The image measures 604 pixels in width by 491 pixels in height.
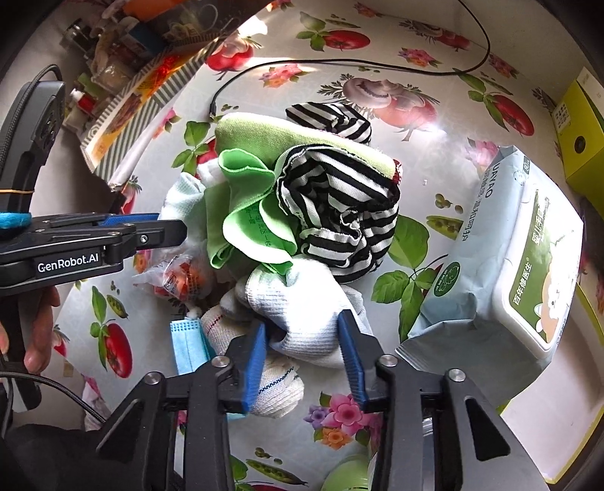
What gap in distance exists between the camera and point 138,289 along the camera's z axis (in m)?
0.202

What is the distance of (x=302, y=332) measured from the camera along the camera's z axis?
105 millimetres

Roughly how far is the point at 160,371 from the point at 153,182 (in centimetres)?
21.0

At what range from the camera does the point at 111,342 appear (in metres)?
0.201

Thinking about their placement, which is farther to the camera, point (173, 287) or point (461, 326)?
point (173, 287)

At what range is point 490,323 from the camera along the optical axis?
0.080 metres

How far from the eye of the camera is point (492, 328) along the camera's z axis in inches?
3.17

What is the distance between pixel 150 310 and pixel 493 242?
0.280 meters

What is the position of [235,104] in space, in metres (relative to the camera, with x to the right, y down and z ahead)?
(-0.076, -0.176, 0.219)

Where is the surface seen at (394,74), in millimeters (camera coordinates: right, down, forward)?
(106, -207, 187)

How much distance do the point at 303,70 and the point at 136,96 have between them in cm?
39.4

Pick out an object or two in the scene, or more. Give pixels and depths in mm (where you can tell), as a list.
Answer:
- rolled bandage (275, 385): 115 mm
- black-and-white striped cloth (339, 211): 120 mm
- green tub (347, 472)
- blue face mask (187, 340): 143 mm

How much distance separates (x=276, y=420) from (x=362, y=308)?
0.112 metres

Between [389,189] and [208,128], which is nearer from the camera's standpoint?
[389,189]

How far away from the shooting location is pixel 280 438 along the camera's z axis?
0.145m

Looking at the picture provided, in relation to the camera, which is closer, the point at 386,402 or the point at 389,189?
the point at 386,402

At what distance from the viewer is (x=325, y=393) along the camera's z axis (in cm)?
14.6

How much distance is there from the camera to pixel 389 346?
0.144 m
